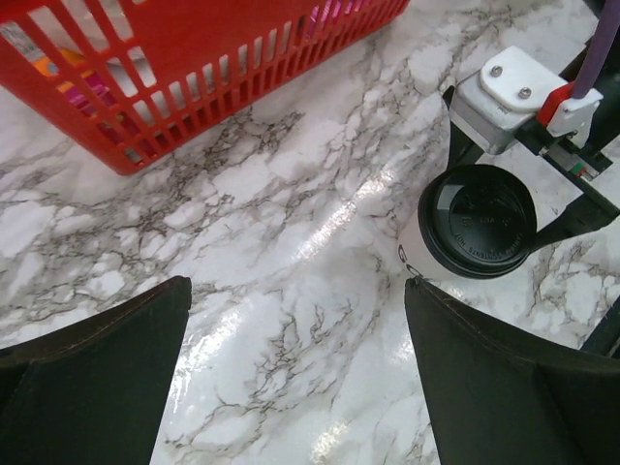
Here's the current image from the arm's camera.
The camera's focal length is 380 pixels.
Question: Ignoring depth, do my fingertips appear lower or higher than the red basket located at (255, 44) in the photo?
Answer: The fingertips are lower in the photo.

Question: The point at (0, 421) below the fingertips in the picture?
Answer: Yes.

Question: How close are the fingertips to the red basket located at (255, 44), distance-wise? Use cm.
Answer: 24.1 centimetres.

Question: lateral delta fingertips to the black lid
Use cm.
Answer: Should be 12.7 centimetres right.

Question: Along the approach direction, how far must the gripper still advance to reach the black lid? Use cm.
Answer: I'd say 10.3 centimetres.

